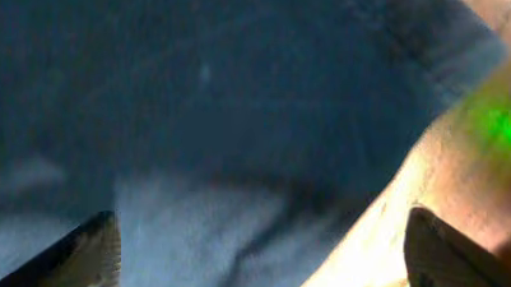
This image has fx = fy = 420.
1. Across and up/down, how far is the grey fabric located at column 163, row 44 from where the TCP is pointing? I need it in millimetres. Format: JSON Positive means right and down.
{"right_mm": -21, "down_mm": -43}
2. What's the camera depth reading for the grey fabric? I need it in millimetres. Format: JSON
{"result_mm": 92}
